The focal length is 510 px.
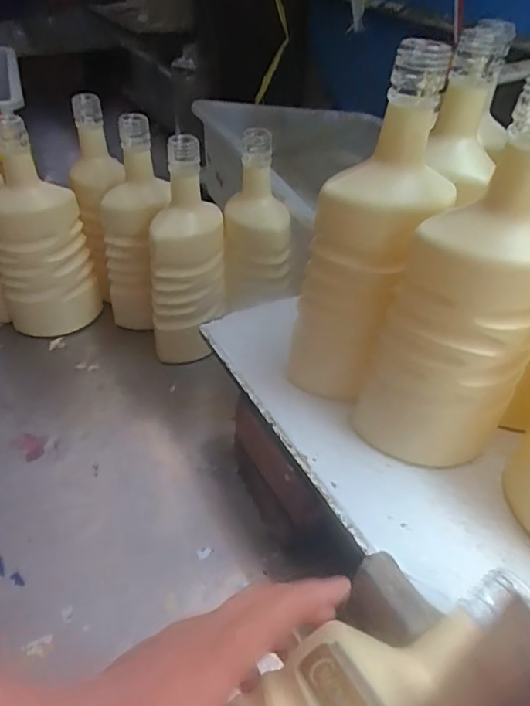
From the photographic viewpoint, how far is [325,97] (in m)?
1.04

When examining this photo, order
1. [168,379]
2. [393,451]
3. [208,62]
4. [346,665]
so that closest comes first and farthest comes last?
1. [346,665]
2. [393,451]
3. [168,379]
4. [208,62]

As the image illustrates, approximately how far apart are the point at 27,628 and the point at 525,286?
1.395ft

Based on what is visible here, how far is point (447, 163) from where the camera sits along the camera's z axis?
1.258 feet

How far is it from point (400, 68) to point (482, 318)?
15.9cm

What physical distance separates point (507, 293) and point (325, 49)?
2.650ft

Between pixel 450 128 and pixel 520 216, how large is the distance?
149mm

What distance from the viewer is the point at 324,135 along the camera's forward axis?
91.7 cm

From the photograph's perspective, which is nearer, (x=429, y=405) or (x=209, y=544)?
(x=429, y=405)

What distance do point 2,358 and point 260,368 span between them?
345 millimetres

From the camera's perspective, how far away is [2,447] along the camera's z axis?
514mm

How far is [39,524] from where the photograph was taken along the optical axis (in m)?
0.46

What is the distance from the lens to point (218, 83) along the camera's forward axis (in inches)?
36.39

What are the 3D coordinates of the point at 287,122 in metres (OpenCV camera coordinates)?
(0.037, -0.388, 0.866)

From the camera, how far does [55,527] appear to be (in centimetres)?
45.5

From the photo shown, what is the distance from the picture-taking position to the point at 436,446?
0.36 metres

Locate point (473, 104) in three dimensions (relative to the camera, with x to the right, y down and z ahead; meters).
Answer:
(0.156, -0.185, 0.383)

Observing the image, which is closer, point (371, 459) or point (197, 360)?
point (371, 459)

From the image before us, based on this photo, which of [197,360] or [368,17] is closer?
[197,360]

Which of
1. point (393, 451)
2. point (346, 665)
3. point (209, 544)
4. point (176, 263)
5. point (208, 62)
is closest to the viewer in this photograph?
point (346, 665)

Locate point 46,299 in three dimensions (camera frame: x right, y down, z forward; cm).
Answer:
(-25.5, -6.3, 60.1)

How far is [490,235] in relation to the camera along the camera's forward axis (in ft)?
0.93

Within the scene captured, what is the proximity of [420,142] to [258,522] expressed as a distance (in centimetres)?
34.8
